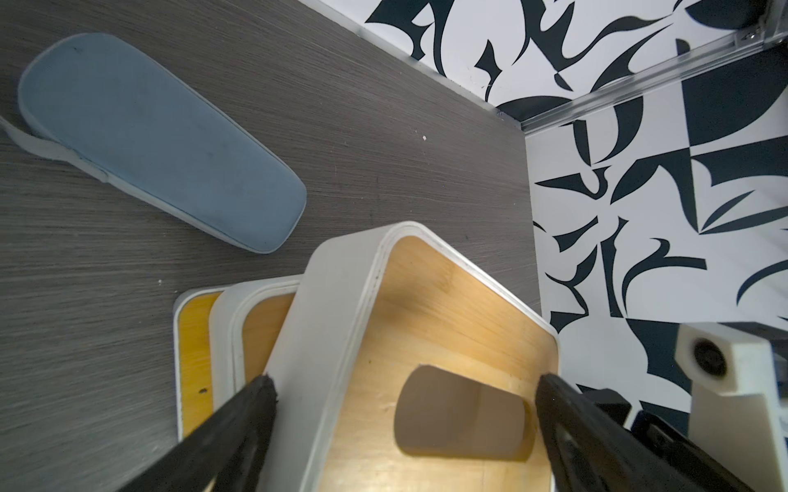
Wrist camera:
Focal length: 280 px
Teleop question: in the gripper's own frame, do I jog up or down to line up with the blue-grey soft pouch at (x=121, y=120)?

up

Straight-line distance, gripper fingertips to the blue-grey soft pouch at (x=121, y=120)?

about 23.7 cm

